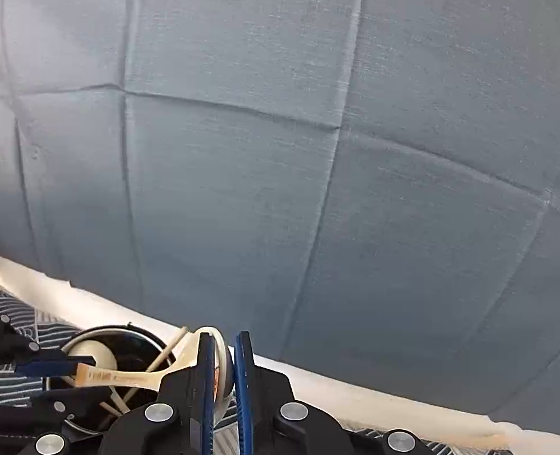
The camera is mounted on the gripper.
[request] Work out how far pixel x=218, y=0 is from the camera's viewpoint.
(a) 52.4 cm
(b) 25.1 cm
[reply] (b) 25.1 cm
[request] how far is pixel x=218, y=0 from pixel x=319, y=43 in real life
(a) 9.2 cm
(b) 21.5 cm
(c) 6.0 cm
(d) 14.0 cm
[reply] (a) 9.2 cm
[request] Work out how far pixel x=42, y=207 is from the camera's viewpoint.
(a) 177.2 cm
(b) 85.0 cm
(c) 40.8 cm
[reply] (c) 40.8 cm
[request] I need to know which of pixel x=319, y=43 and pixel x=291, y=298 is farther from the camera.
(a) pixel x=291, y=298
(b) pixel x=319, y=43
[reply] (a) pixel x=291, y=298
[request] Not the pixel distance, the real one: how far is pixel x=291, y=298 from pixel x=481, y=120?
(a) 17.8 cm
(b) 26.2 cm
[reply] (b) 26.2 cm
[request] Which has more distance from the camera: pixel x=249, y=114 or pixel x=348, y=320?
(a) pixel x=348, y=320
(b) pixel x=249, y=114
[reply] (a) pixel x=348, y=320
